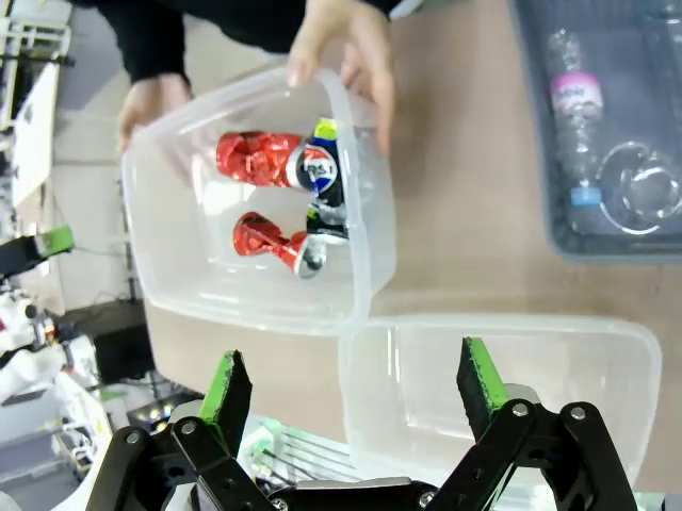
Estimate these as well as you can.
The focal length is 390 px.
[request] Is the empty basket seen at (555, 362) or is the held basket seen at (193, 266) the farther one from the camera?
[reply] the held basket
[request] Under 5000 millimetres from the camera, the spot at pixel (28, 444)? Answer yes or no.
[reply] yes
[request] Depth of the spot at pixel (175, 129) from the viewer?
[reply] about 39.6 centimetres
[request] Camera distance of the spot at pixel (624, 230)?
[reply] about 31.6 centimetres
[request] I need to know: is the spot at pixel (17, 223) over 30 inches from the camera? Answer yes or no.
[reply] yes
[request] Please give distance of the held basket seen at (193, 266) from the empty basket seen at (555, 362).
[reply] about 45.6 centimetres
